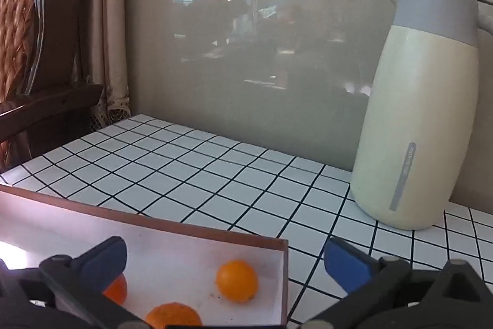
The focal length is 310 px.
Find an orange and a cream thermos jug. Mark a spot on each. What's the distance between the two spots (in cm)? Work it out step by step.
Orange: pixel (235, 277), depth ≈ 22.5 cm
Cream thermos jug: pixel (421, 109), depth ≈ 26.3 cm
Gap in the image plane ≈ 23.4 cm
Depth gap = 26.3 − 22.5 = 3.8 cm
Total distance = √(gap in the image plane² + depth gap²) = √(23.4² + 3.8²) = 23.7 cm
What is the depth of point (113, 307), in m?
0.063
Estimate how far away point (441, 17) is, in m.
0.224
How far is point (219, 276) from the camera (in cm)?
23.2
